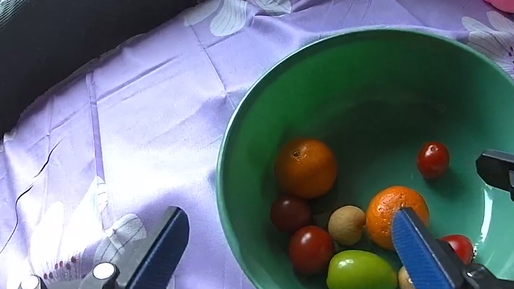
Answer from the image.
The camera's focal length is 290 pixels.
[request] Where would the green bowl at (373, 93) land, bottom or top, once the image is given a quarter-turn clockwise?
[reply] Bottom.
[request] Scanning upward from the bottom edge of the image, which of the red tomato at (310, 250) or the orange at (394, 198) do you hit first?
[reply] The red tomato.
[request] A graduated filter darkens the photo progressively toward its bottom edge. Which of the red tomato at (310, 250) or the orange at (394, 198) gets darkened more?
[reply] The red tomato.
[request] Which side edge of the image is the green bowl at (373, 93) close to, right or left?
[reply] Right.
